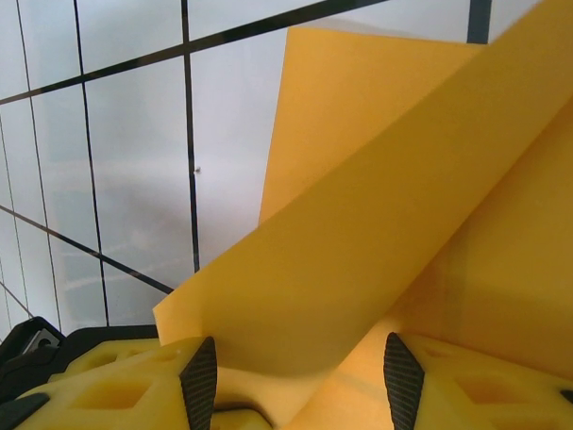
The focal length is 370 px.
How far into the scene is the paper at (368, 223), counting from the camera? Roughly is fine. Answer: 7cm
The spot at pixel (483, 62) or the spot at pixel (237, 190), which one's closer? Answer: The spot at pixel (483, 62)
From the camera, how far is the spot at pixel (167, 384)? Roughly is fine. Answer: 7cm
